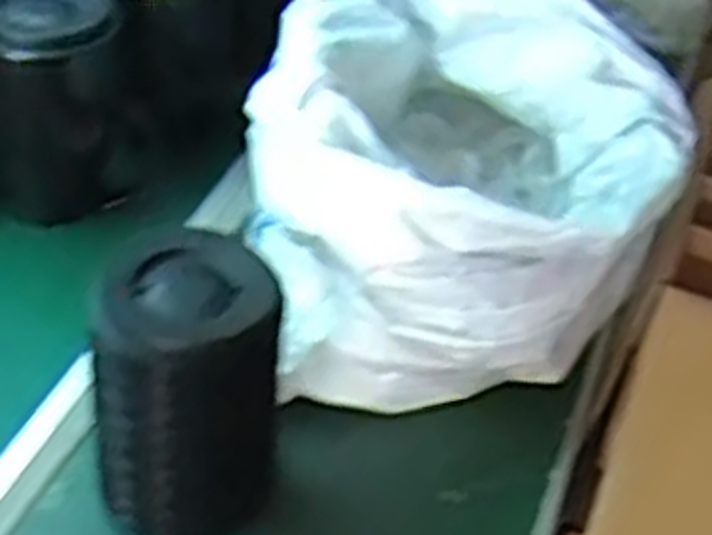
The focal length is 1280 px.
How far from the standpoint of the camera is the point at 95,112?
1.09 metres

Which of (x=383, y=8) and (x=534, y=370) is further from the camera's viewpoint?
(x=383, y=8)

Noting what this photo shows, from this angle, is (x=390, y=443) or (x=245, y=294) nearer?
(x=245, y=294)

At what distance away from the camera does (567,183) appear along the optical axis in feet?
3.45

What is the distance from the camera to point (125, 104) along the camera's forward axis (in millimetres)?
1088

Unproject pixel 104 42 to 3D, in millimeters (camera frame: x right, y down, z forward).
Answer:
(-209, -187, 1058)

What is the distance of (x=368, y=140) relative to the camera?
94.7cm

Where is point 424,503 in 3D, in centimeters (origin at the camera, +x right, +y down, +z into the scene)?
(5.0, 17.0, 93.0)

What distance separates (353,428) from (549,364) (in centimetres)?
15.1

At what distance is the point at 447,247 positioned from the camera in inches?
34.24

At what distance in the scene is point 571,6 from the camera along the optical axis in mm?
1036

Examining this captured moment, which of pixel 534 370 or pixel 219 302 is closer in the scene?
pixel 219 302

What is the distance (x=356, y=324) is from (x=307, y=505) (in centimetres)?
13.3

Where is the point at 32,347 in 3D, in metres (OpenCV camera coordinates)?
(-0.298, 0.074, 1.185)

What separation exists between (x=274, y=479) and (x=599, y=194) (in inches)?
13.20

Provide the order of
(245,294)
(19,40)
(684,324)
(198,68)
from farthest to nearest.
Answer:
(198,68) → (19,40) → (684,324) → (245,294)

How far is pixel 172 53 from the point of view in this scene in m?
1.16

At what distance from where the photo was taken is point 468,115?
121.2 centimetres

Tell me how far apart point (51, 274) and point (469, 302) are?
43.9cm

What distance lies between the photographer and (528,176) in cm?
118.5

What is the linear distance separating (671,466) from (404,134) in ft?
1.19

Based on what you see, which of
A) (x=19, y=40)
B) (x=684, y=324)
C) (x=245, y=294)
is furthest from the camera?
(x=19, y=40)

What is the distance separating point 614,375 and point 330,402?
8.41 inches
